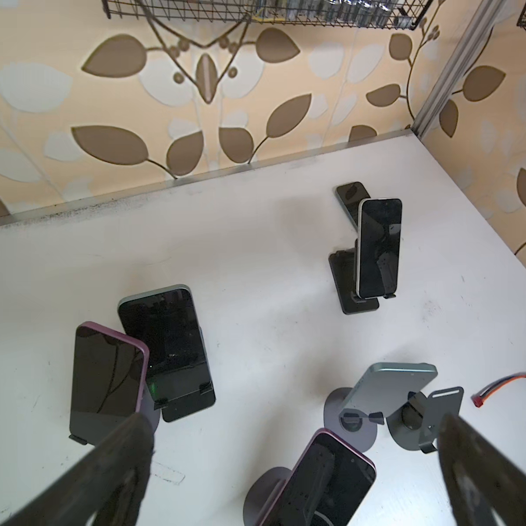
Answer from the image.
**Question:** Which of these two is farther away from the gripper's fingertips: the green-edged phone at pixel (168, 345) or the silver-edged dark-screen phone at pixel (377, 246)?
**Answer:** The silver-edged dark-screen phone

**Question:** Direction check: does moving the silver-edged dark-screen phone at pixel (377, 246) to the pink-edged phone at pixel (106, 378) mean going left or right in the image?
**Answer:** Left

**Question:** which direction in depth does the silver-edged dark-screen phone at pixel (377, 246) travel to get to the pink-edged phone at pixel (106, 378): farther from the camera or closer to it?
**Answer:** Closer

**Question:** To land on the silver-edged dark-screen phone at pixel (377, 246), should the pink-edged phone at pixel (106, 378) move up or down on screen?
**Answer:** Up

